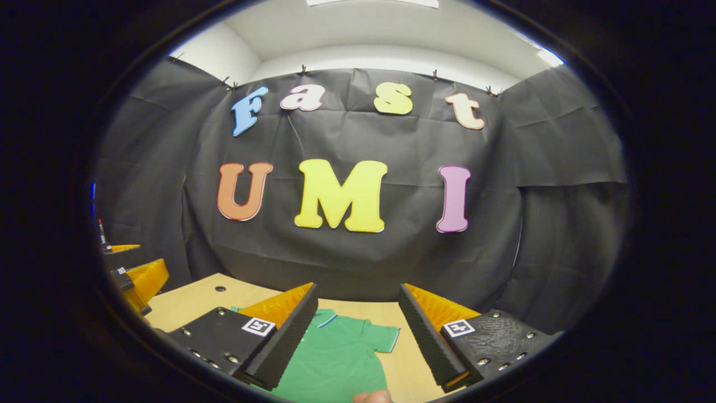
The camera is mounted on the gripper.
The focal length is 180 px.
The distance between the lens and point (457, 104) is 75 cm.
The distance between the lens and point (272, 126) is 70 cm.
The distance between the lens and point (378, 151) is 72 cm.
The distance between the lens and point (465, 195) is 67 cm.
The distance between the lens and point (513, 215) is 66 cm.
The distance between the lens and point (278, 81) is 73 cm.
